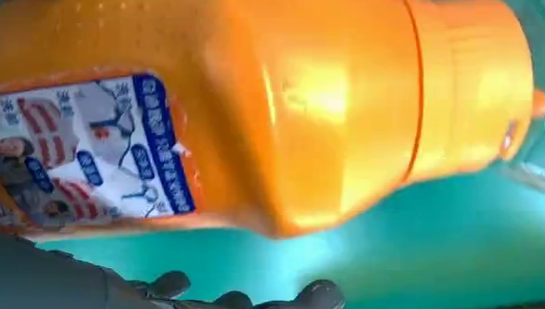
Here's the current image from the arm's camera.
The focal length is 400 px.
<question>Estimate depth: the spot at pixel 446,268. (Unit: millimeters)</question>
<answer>237 mm.</answer>
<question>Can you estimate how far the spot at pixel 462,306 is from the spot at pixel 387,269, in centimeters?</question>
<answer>Close to 7.7 cm.</answer>
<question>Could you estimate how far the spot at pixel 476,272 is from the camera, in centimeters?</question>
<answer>It's roughly 23.9 cm from the lens.</answer>
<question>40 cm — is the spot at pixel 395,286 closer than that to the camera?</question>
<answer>yep</answer>
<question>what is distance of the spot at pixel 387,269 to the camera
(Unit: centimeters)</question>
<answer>Close to 23.9 cm.</answer>
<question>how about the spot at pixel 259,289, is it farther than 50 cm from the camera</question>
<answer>nope</answer>
